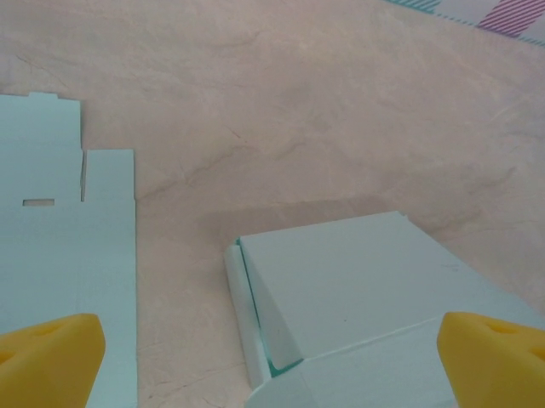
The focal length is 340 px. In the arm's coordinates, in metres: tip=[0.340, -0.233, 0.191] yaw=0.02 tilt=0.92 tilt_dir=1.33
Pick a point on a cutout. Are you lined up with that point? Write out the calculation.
Cutout: at (43, 201)
Spot straight below the gripper: (193, 346)
Error right in the picture ≈ -0.119 m
Error up in the picture ≈ 0.097 m
Picture right, in the arm's axes = (cos(yaw), sin(yaw)) = (cos(0.02), sin(0.02)) = (1.000, 0.020)
Picture up, in the arm's axes = (-sin(yaw), cos(yaw)) = (-0.020, 1.000)
Move = error right × picture right + error up × picture up = -0.119 × (1.000, 0.020) + 0.097 × (-0.020, 1.000) = (-0.121, 0.095) m
Goal = tip + move = (0.340, -0.233) + (-0.121, 0.095) = (0.219, -0.138) m
Length of the move = √((-0.121)² + 0.095²) = 0.154 m
Lined up (within 0.02 m)? 0.154 ≥ 0.02, so no
